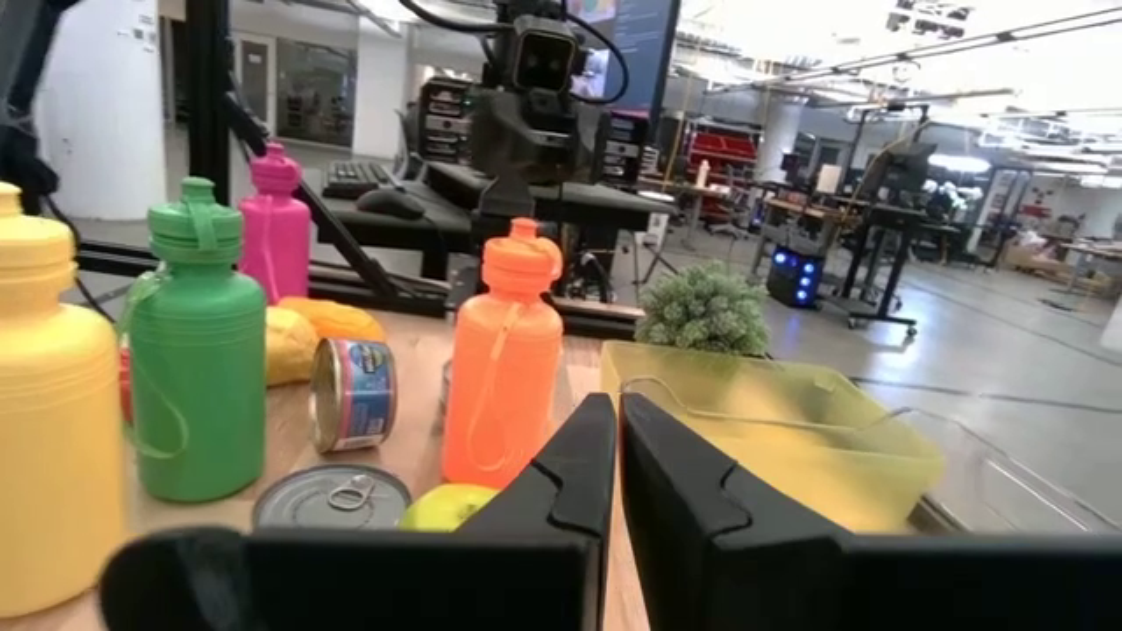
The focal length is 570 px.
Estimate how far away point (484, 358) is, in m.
0.353
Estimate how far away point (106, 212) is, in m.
3.500
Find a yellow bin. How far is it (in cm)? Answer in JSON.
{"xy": [835, 467], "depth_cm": 43.0}
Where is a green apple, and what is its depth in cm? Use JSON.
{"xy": [439, 514], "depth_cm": 28.9}
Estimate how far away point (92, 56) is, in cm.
323.5
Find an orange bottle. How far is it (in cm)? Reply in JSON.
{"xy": [509, 325], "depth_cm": 35.2}
